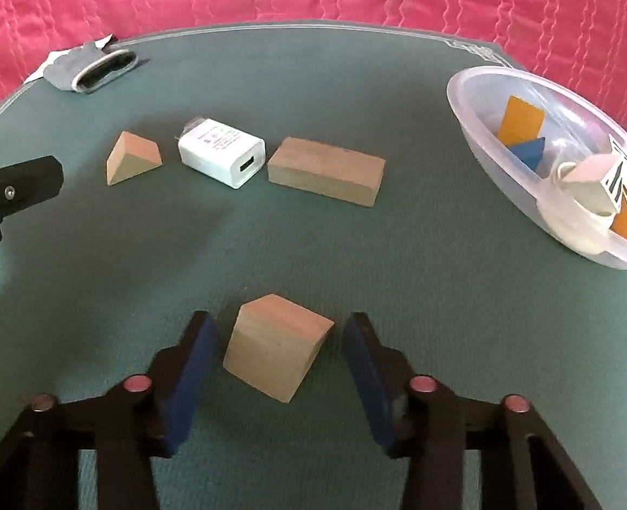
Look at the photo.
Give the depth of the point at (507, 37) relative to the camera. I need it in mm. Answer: Approx. 406mm.
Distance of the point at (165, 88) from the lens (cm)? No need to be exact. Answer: Approx. 27cm.
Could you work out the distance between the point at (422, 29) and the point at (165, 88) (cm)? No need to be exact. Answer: Approx. 40cm.
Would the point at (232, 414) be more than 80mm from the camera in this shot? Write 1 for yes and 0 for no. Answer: 1
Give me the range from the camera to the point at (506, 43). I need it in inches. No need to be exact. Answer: Approx. 16in.
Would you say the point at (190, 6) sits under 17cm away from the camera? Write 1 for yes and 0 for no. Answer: 0
